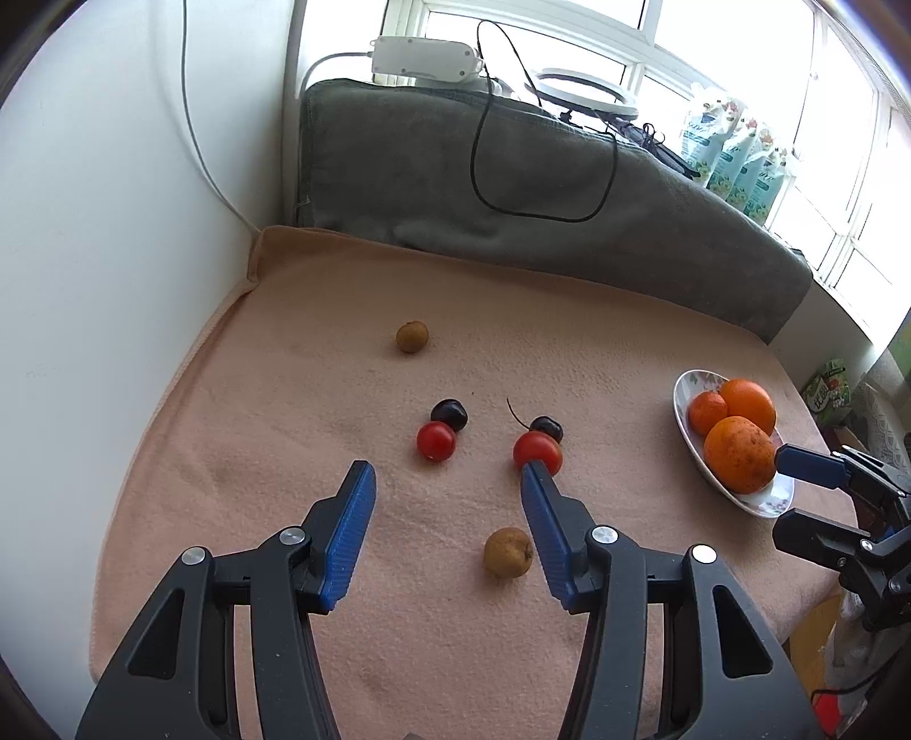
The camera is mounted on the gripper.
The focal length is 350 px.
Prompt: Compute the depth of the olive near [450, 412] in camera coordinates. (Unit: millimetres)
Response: 235 millimetres.

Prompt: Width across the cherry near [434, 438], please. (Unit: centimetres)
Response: 2.4 centimetres.

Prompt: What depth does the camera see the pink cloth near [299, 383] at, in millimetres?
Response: 243 millimetres.

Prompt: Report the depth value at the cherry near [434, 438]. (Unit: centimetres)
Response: 21.4 centimetres.

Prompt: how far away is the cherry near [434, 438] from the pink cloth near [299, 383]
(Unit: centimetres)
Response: 11.1 centimetres.

